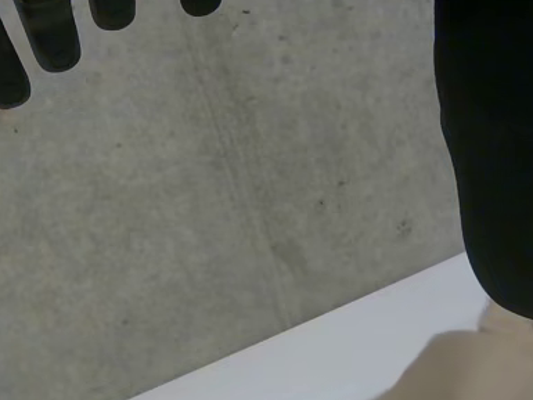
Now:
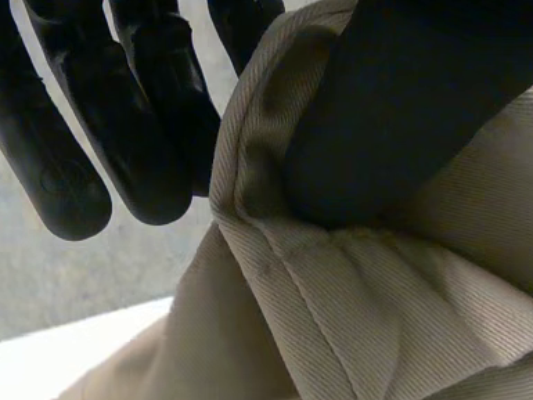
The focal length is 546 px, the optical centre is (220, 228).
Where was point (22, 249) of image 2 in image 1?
[29, 353]
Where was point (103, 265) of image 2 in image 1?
[111, 356]
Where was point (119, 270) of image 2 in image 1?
[128, 359]
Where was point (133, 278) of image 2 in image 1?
[142, 365]
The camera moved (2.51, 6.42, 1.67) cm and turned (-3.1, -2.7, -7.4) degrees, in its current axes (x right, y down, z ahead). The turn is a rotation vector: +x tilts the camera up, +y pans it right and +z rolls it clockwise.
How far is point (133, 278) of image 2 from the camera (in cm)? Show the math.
Same point in image 1: (142, 365)
Lens distortion: small
Without the rotation = (142, 365) rotated by (3.1, 2.7, 7.4) degrees = (154, 324)
Disparity in y = 324 - 278 = 46 px
Pixels from centre = 324 - 228 = 96 px
Depth = (focal length * move down - pixels from centre * move ahead) / disparity = (546 * 6.42 - 96 * 1.67) / 46 = (3505.32 - 160.32) / 46 = 3345 / 46 = 72.7 cm
